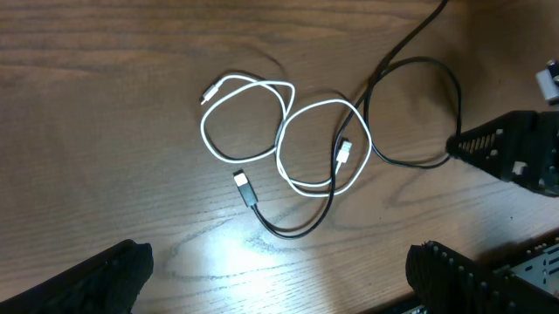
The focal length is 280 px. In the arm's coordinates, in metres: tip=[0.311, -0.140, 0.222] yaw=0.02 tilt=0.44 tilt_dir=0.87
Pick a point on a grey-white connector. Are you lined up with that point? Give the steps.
Grey-white connector: at (342, 157)
Spot straight below the gripper: (219, 162)
Offset right in the image ≈ 0.148 m
Offset up in the image ≈ 0.002 m
Image right, in the arm's axes = (cos(yaw), sin(yaw)) = (cos(0.02), sin(0.02)) = (1.000, 0.020)
Image up, in the arm's axes = (-sin(yaw), cos(yaw)) = (-0.020, 1.000)
Move = offset right * image right + offset up * image up = 0.148 * (1.000, 0.020) + 0.002 * (-0.020, 1.000) = (0.148, 0.005) m
New position = tip + move = (0.311, -0.140) + (0.148, 0.005) = (0.459, -0.135) m
Distance to move = sqrt(0.148^2 + 0.005^2) = 0.148 m
Lined up (within 0.02 m)? 0.148 >= 0.02, so no
